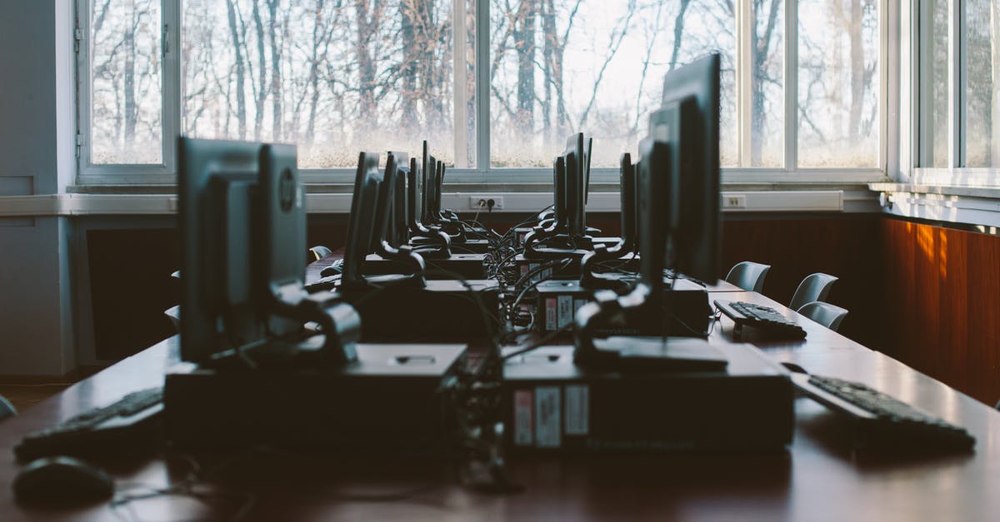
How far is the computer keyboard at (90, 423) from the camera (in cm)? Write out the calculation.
Opposite edges: (15, 459), (164, 398)
True span ≈ 24.2 cm
Span in pixels = √((164 - 15)² + (459 - 398)²) = 161 px
Focal length ≈ 930 px
Depth = focal length × true span / span in pixels = 930 × 24.2 / 161 = 139.8 cm
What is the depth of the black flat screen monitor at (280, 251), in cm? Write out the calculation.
Opposite edges: (280, 143), (280, 336)
True span ≈ 31.5 cm
Span in pixels = 336 - 143 = 193 px
Depth = focal length × true span / span in pixels = 930 × 31.5 / 193 = 151.8 cm
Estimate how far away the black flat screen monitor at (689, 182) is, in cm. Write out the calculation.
Opposite edges: (700, 55), (700, 281)
True span ≈ 35.9 cm
Span in pixels = 281 - 55 = 226 px
Depth = focal length × true span / span in pixels = 930 × 35.9 / 226 = 147.7 cm
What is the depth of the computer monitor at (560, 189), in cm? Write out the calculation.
Opposite edges: (560, 156), (560, 231)
True span ≈ 28.1 cm
Span in pixels = 231 - 156 = 75 px
Depth = focal length × true span / span in pixels = 930 × 28.1 / 75 = 348.4 cm
